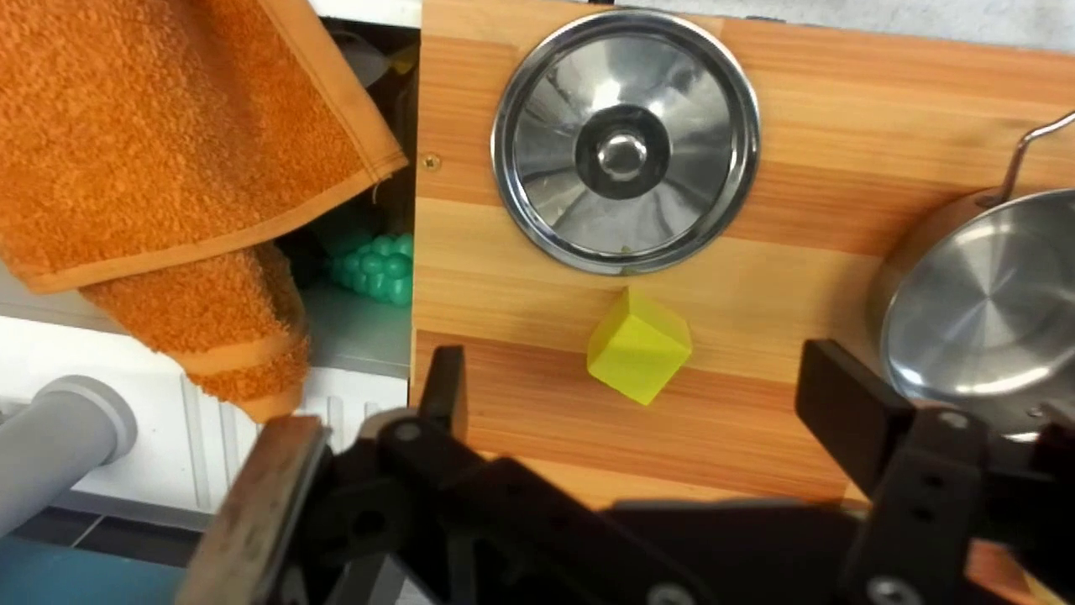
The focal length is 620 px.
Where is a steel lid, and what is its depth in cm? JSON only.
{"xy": [679, 92], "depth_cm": 22.4}
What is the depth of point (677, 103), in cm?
22.6
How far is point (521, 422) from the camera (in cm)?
29.1
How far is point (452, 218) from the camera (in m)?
0.256
